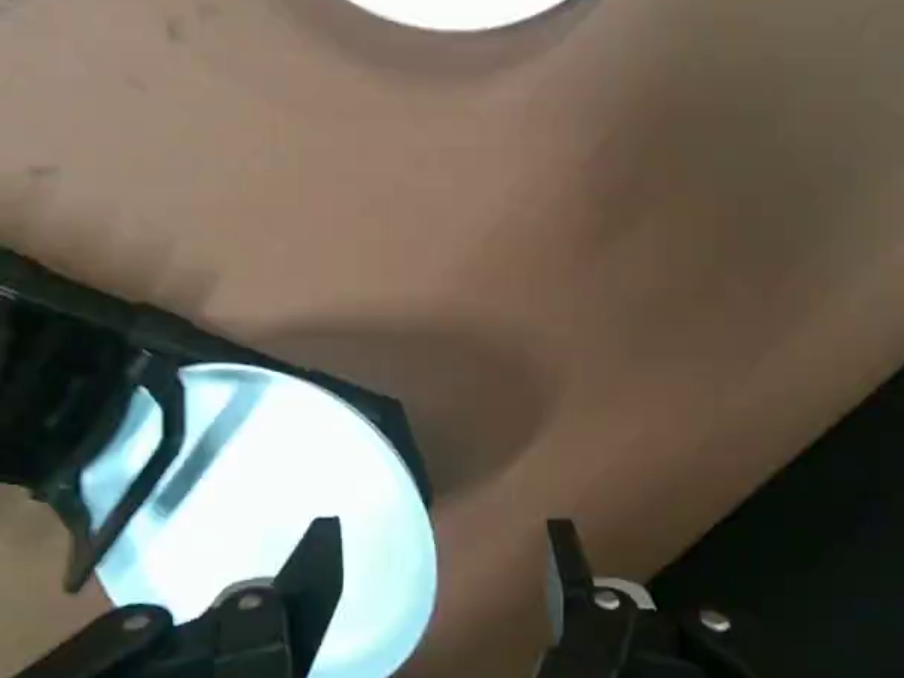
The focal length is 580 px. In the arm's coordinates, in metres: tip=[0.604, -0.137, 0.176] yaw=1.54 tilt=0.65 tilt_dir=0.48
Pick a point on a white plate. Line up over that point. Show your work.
White plate: at (299, 458)
Where the gripper would land: (338, 248)
Gap right in the picture: about -0.042 m
Gap up in the picture: about -0.093 m
Picture right, in the arm's axes = (cos(yaw), sin(yaw)) = (cos(1.54), sin(1.54)) = (0.031, 1.000)
Picture up, in the arm's axes = (-sin(yaw), cos(yaw)) = (-1.000, 0.031)
Move = gap right * picture right + gap up * picture up = -0.042 * (0.031, 1.000) + (-0.093) * (-1.000, 0.031) = (0.092, -0.045) m
Target = tip + move = (0.604, -0.137) + (0.092, -0.045) = (0.696, -0.182) m
Distance to move = sqrt(0.092^2 + (-0.045)^2) = 0.102 m
Lined up to begin with (within 0.02 m)? 0.102 >= 0.02, so no
